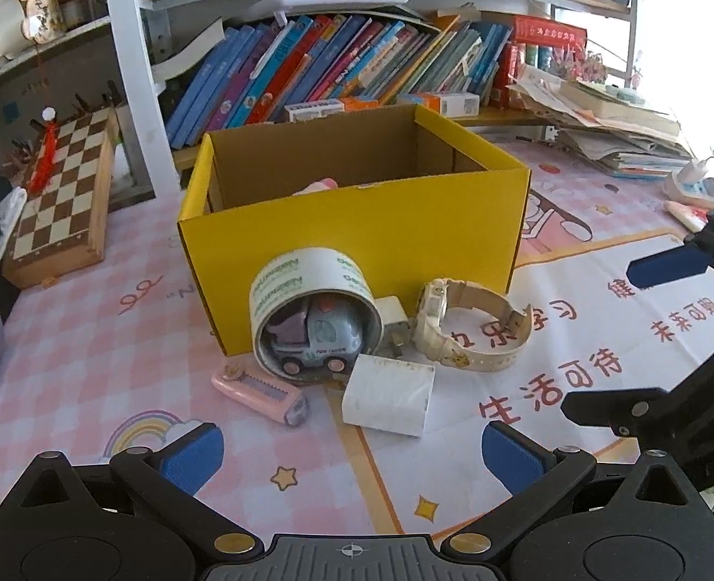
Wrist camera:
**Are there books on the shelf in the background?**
Yes, there is a row of books on the shelf.

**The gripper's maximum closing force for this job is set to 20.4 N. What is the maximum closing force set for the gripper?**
The maximum closing force is set to 20.4 N.

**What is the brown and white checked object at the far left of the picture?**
It is a chessboard.

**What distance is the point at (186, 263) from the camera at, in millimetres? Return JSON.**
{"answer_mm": 399}

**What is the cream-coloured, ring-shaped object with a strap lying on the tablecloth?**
It looks like a wristwatch.

